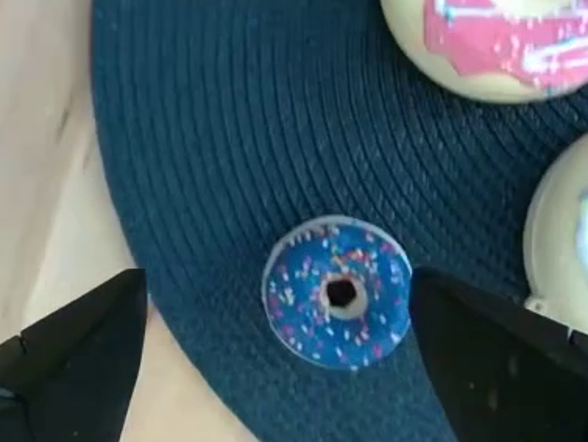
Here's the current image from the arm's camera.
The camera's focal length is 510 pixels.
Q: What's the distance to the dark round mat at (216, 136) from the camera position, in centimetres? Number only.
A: 17.6
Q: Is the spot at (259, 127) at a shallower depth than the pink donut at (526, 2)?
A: No.
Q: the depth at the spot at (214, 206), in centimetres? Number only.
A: 17.9
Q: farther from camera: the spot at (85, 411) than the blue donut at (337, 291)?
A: No.
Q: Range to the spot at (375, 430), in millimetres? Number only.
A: 187
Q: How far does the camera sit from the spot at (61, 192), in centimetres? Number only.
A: 17.7
